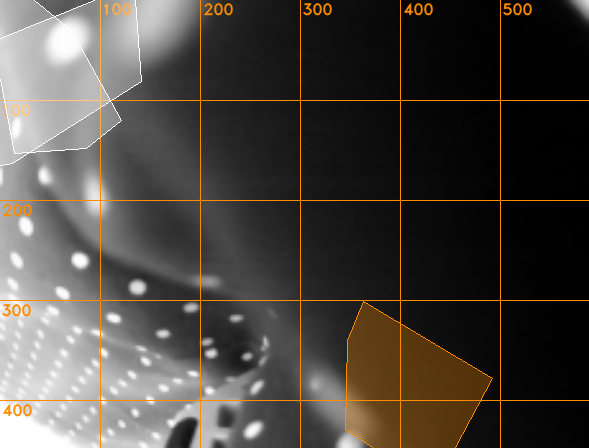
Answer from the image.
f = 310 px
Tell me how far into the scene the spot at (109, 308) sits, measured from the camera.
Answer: Looks like 3.3 inches.
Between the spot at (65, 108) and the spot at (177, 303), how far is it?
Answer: The distance is about 2.6 inches.
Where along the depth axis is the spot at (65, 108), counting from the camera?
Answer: I'd say 2.4 inches.
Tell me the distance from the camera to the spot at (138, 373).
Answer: That's 3.9 inches.
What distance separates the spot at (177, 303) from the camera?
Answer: Maybe 3.3 inches.
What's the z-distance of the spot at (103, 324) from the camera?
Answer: Roughly 3.5 inches from the viewpoint.
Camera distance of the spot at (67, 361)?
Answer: 4.0 inches, roughly.
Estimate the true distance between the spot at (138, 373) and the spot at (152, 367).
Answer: Around 0.4 inches, point to point.
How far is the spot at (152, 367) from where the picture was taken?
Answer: It's roughly 3.9 inches from the lens.
